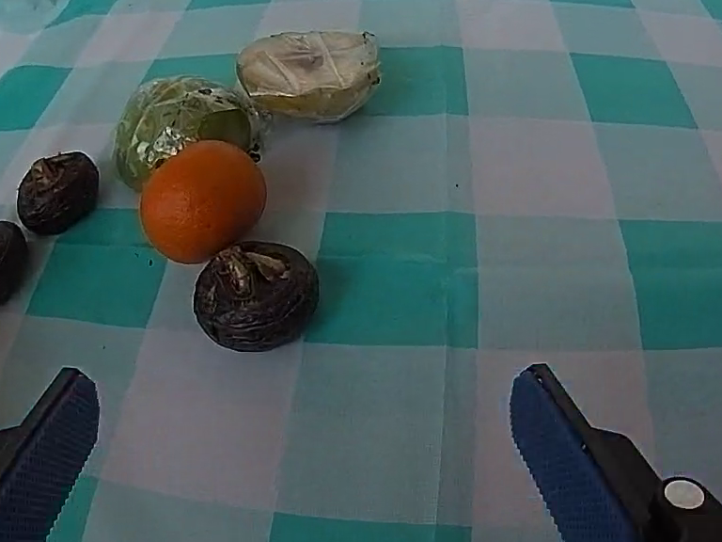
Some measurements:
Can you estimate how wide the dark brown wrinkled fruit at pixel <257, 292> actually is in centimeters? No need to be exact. 4
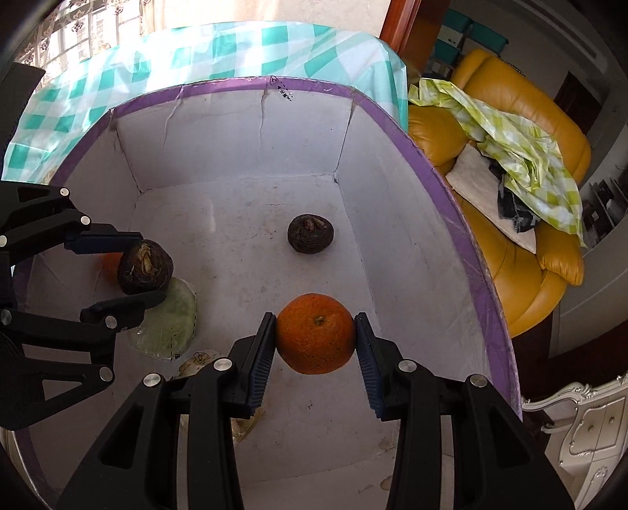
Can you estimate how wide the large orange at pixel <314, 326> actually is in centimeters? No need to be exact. 4
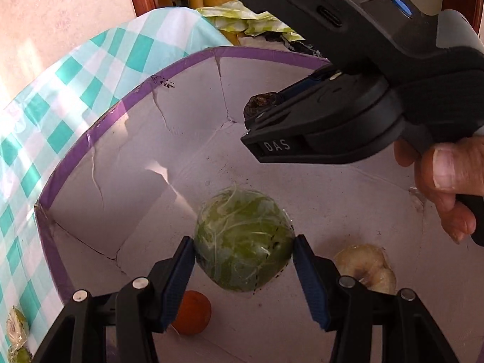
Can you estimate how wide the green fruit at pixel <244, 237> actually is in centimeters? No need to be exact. 5
